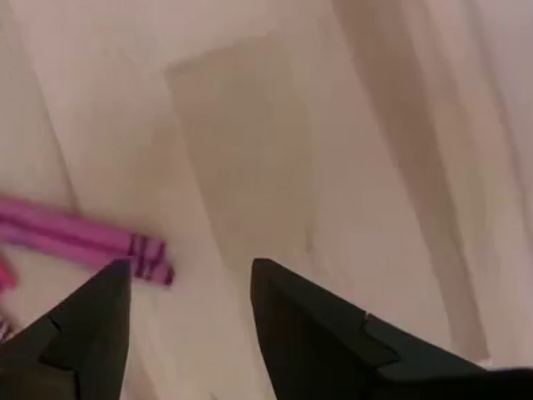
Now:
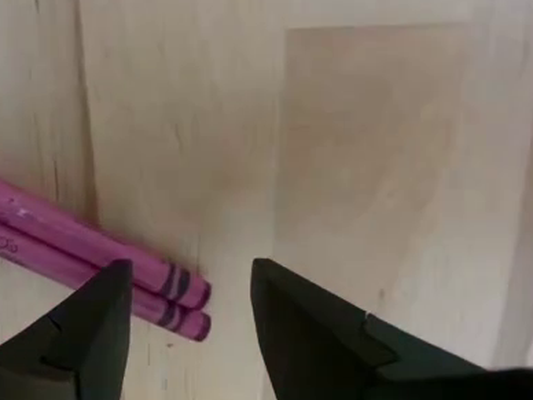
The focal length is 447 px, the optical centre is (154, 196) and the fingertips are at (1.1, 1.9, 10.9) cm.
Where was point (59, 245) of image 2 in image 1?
[59, 234]
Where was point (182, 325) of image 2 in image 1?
[152, 274]
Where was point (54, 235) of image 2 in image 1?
[54, 229]
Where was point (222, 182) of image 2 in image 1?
[154, 174]
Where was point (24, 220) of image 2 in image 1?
[34, 223]
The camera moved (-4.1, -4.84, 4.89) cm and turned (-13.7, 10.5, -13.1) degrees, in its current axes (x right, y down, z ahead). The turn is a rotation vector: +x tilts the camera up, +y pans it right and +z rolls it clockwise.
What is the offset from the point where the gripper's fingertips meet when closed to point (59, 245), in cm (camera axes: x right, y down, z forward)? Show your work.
Same point in image 1: (59, 234)
Lens distortion: small
With the camera's turn undone = (59, 234) rotated by (13.7, -10.5, 13.1) degrees = (-27, 92)
Shift in y = 92 - 245 = -153 px
Pixels from centre = 92 - 196 = -104 px
Depth = (focal length * move down - pixels from centre * move ahead) / shift = (447 * (-4.84) - (-104) * 4.89) / (-153) = (-2163.48 - (-508.56)) / (-153) = -1654.92 / (-153) = 10.8 cm
Right of the camera = (x - centre x) * depth / focal length = (59 - 154) * 10.8 / 447 = -2.3 cm
Down from the camera = (y - centre y) * depth / focal length = (245 - 196) * 10.8 / 447 = 1.2 cm
Offset = (right, down, depth) - fingertips = (-2.3, 1.2, 10.8) - (1.1, 1.9, 10.9) = (-3.4, -0.7, -0.1) cm
Between the fingers? maybe
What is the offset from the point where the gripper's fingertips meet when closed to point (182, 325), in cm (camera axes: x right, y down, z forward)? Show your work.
Same point in image 1: (152, 274)
Lens distortion: small
With the camera's turn undone = (152, 274) rotated by (13.7, -10.5, 13.1) degrees = (64, 155)
Shift in y = 155 - 325 = -170 px
Pixels from centre = 155 - 196 = -41 px
Depth = (focal length * move down - pixels from centre * move ahead) / shift = (447 * (-4.84) - (-41) * 4.89) / (-170) = (-2163.48 - (-200.49)) / (-170) = -1962.99 / (-170) = 11.5 cm
Right of the camera = (x - centre x) * depth / focal length = (182 - 154) * 11.5 / 447 = 0.7 cm
Down from the camera = (y - centre y) * depth / focal length = (325 - 196) * 11.5 / 447 = 3.3 cm
Offset = (right, down, depth) - fingertips = (0.7, 3.3, 11.5) - (1.1, 1.9, 10.9) = (-0.4, 1.4, 0.6) cm
Between the fingers? maybe
